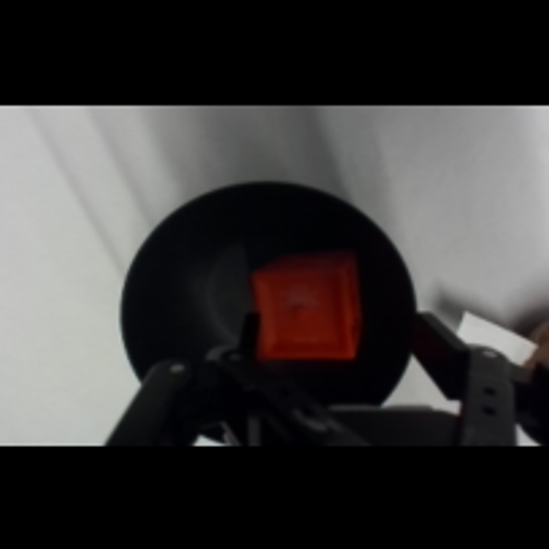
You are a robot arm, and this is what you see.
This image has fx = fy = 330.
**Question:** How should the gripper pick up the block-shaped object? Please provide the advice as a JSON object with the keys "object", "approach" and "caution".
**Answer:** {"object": "red block", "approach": "Open the jaws, lower them around two opposite sides of the block, close gently and lift straight up.", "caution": "Avoid striking or tipping the bowl around it."}

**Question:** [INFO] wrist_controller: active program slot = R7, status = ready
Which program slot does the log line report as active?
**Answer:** R7

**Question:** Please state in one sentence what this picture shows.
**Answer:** The picture shows a red, block-shaped object resting in a round black bowl on a pale surface, with dark gripper parts visible in the foreground.

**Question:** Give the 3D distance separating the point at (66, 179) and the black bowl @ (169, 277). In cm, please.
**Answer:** 10.4

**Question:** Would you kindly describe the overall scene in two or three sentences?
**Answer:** A round black bowl sits on a white or light grey surface crossed by soft shadows, and a red block lies inside it. Dark mechanical gripper parts extend into the lower portion of the view. The image is somewhat blurry, with black bands above and below it.

